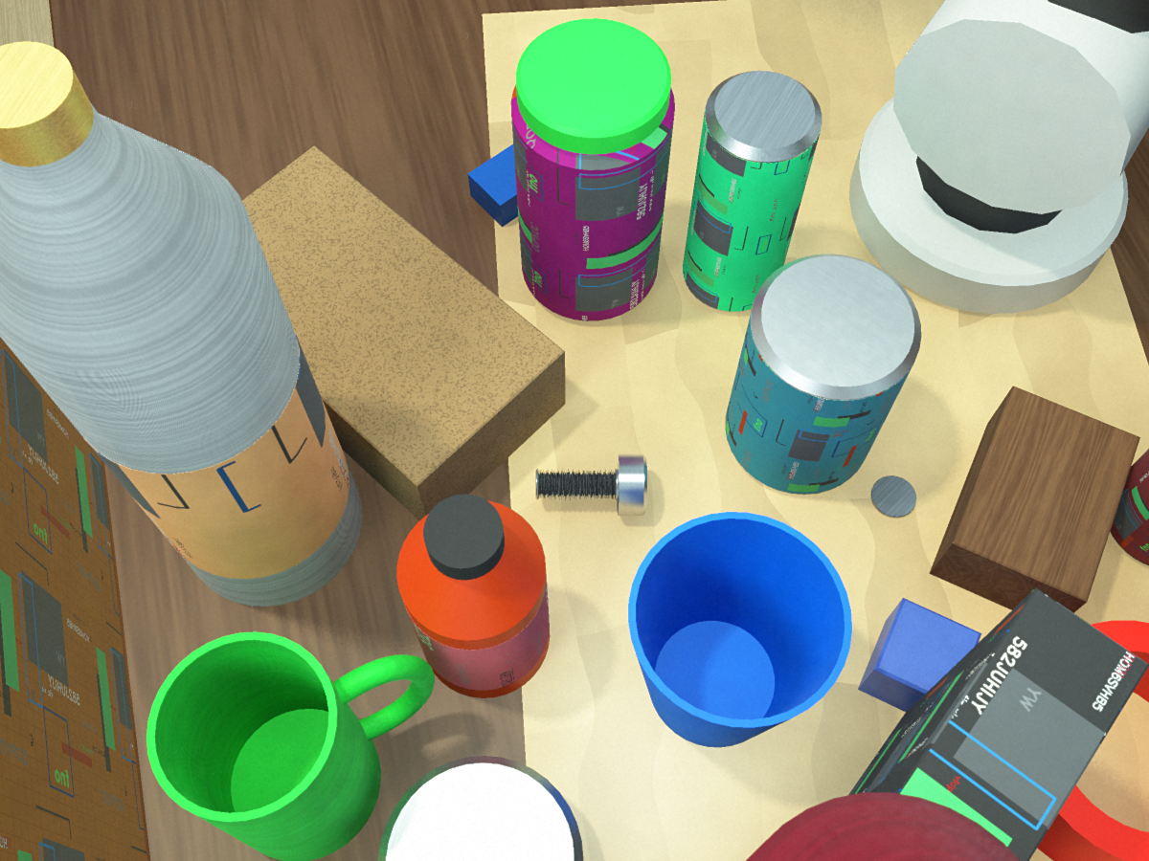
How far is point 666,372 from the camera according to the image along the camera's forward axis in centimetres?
64.1

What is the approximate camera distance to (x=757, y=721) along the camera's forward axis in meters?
0.461

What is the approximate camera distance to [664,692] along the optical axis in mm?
466

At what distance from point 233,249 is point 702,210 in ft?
0.893

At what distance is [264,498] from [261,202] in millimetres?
200

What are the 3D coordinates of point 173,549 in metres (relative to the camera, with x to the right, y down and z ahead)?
(-0.196, 0.058, 0.598)

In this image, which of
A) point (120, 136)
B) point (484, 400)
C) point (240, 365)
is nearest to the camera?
point (120, 136)

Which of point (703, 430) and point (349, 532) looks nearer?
point (349, 532)

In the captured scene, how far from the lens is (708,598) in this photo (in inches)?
21.93

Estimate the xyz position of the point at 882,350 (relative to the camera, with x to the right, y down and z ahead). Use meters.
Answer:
(0.131, -0.034, 0.521)

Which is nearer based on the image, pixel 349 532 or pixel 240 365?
pixel 240 365

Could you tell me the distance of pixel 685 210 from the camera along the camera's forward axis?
688mm

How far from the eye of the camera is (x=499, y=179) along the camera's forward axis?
67.2cm

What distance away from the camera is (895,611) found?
21.77 inches

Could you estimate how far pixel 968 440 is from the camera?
24.56 inches

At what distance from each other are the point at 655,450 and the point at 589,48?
20.0 cm

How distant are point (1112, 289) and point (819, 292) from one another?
0.228 m
